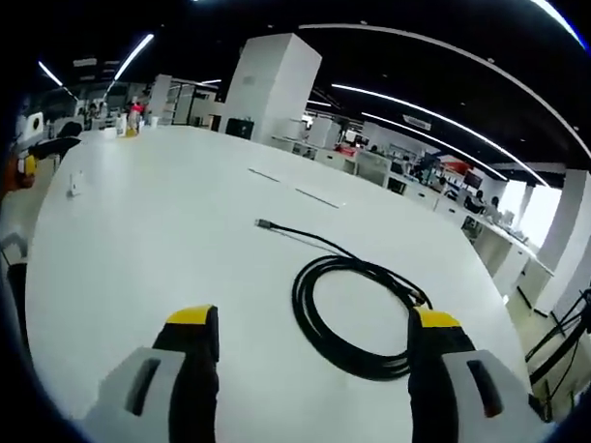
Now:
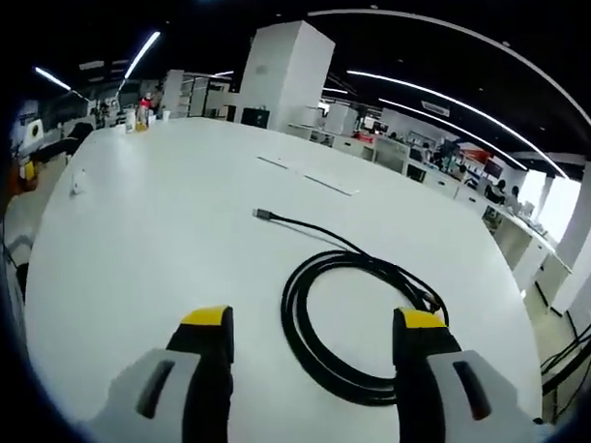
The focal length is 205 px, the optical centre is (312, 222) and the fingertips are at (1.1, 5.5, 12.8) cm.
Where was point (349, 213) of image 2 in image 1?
[338, 223]
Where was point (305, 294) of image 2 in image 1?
[311, 291]
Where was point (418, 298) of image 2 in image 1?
[404, 294]
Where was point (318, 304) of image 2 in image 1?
[324, 300]
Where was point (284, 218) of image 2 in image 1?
[283, 227]
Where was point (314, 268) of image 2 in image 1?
[316, 270]
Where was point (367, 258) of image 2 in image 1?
[358, 262]
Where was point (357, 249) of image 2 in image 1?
[348, 253]
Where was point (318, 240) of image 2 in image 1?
[313, 247]
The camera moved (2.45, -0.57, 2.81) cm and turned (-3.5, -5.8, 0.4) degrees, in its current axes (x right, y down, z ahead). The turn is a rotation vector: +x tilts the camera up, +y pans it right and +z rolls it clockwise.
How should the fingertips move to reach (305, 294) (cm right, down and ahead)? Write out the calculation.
In image 1: (311, 291)
Lens distortion: small
Corrected for the turn = (311, 291) rotated by (3.5, 5.8, -0.4) degrees = (332, 278)
Parallax in x = 332 - 305 = 27 px
Pixels from centre = 332 - 312 = 20 px
Depth = (focal length · move right - pixels from centre · move ahead) / parallax = (205 · 2.45 - 20 · 2.81) / 27 = (502.25 - 56.2) / 27 = 446.05 / 27 = 16.5 cm
Right of the camera ≈ -0.6 cm
Down from the camera ≈ 6.1 cm
Offset = (right, down, depth) - fingertips = (-0.6, 6.1, 16.5) - (1.1, 5.5, 12.8) = (-1.7, 0.6, 3.7) cm
Between the fingers? no
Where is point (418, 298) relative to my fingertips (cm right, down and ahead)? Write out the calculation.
In image 1: (404, 294)
Lens distortion: too large to triangulate
Depth ≈ 18.7 cm
Right of the camera ≈ 11.3 cm
Down from the camera ≈ 8.2 cm
Offset = (right, down, depth) - fingertips = (11.3, 8.2, 18.7) - (1.1, 5.5, 12.8) = (10.2, 2.7, 5.9) cm
Between the fingers? no
